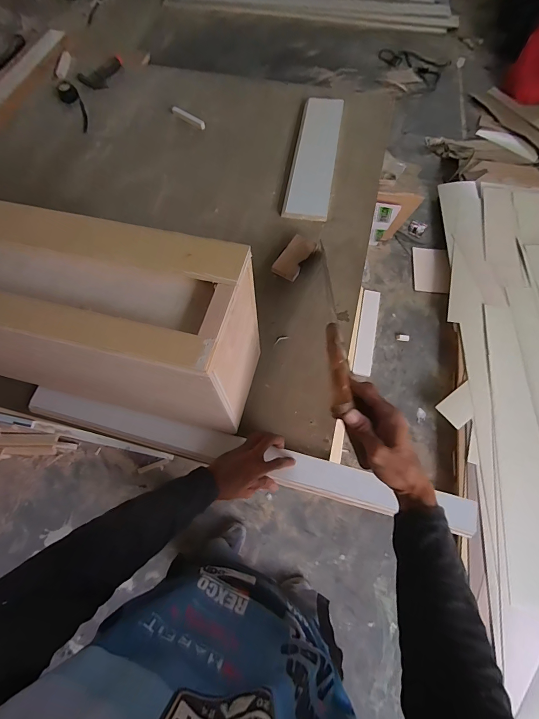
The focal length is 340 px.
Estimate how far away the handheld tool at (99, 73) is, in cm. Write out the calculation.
Opposite edges: (79, 82), (122, 60)
Real span across the view ≈ 15.3 cm
Span in the image = sqrt((122 - 79)^2 + (82 - 60)^2) = 48 px
Distance from the camera = focal length * real span / span in the image = 340 * 15.3 / 48 = 108.4 cm
